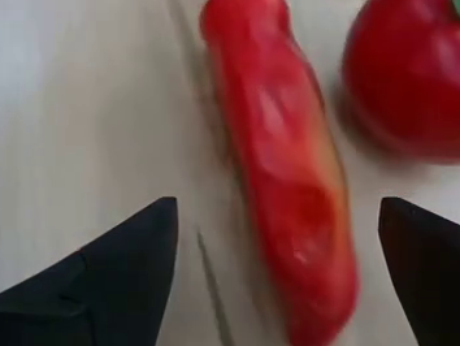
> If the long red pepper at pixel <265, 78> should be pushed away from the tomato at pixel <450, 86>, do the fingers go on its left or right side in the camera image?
right
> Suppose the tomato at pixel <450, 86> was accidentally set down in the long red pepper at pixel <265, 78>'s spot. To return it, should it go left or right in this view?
right
